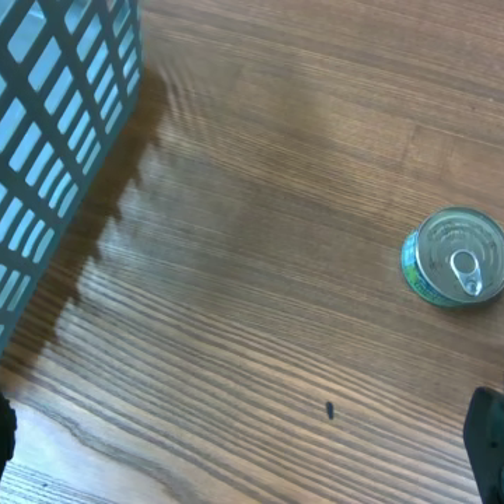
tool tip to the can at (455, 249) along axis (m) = 0.239
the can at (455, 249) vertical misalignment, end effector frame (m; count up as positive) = -0.076
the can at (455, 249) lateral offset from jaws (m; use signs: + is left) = -0.164
